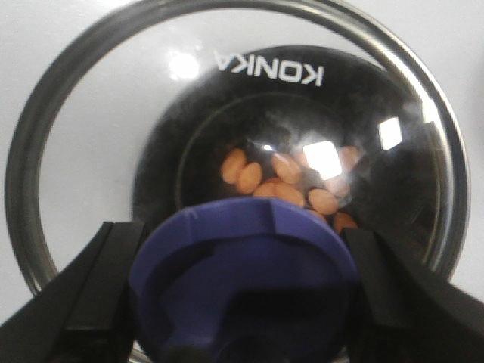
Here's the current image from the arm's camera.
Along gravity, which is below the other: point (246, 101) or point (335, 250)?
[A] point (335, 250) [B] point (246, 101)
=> [B]
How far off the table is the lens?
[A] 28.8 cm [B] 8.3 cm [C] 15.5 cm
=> [A]
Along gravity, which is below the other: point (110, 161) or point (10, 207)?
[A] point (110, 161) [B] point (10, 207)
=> [A]
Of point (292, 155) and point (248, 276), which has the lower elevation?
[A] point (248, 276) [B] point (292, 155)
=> [B]
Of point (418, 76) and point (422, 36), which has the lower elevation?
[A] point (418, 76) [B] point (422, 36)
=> [B]
